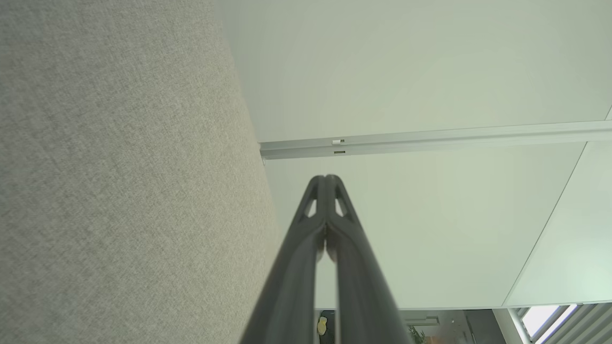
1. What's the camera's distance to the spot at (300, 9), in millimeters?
about 563 mm
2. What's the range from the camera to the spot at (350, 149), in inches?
about 30 in
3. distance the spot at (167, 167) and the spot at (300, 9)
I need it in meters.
about 0.52 m
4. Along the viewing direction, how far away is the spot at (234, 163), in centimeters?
about 32 cm
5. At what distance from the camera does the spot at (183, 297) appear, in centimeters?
about 20 cm
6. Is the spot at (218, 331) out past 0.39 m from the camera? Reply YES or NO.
NO
